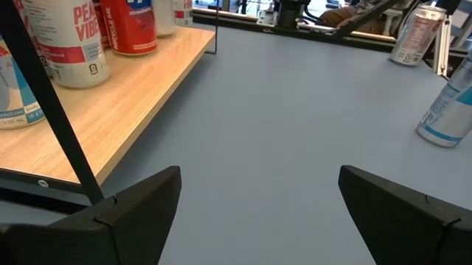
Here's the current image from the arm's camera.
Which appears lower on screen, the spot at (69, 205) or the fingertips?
the spot at (69, 205)
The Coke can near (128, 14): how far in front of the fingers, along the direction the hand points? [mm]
255
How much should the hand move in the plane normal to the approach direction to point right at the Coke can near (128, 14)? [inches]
left 6.2, then up 3.9
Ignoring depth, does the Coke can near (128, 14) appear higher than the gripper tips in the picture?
yes
